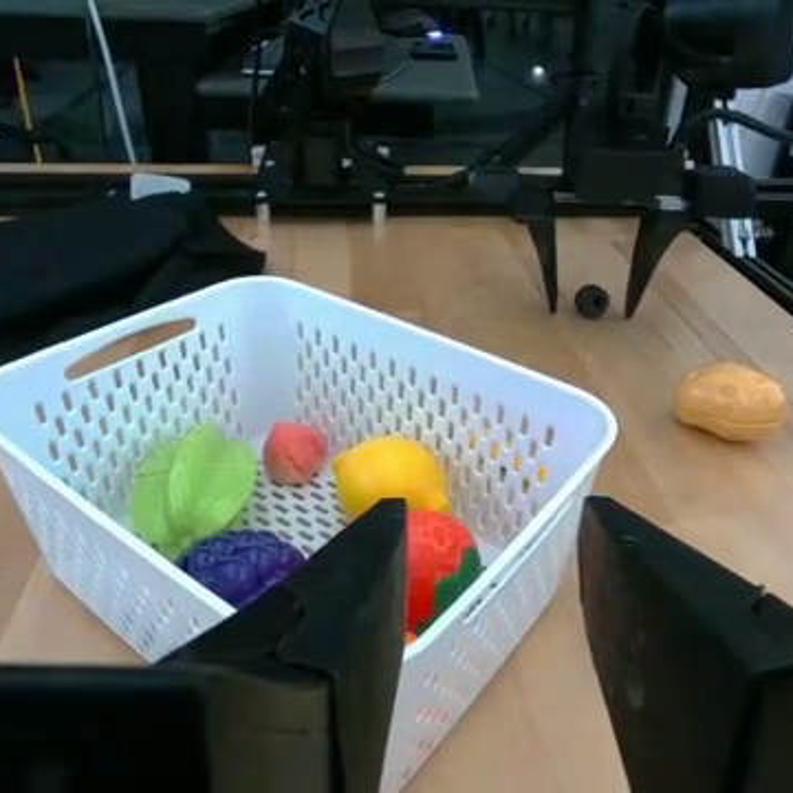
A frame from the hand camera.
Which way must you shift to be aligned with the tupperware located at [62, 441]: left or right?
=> left
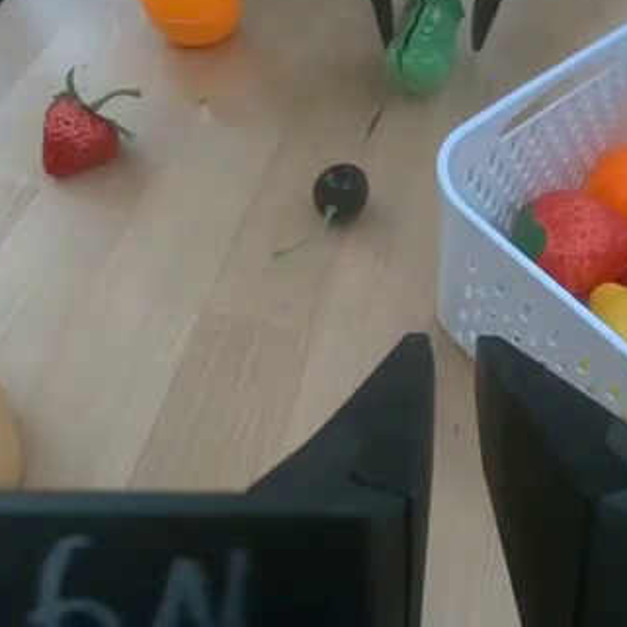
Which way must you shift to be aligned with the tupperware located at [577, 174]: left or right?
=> right
